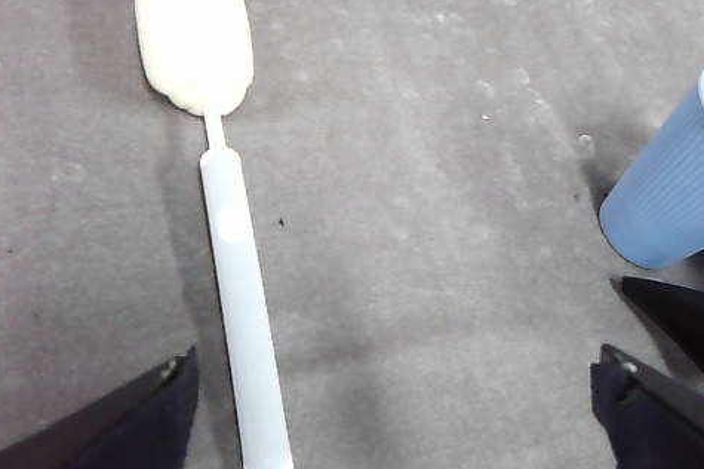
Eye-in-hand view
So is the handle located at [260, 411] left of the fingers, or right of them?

left

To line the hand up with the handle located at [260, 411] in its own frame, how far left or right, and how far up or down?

5.5 cm to the left and 8.9 cm down

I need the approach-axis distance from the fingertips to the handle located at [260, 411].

11.3 cm

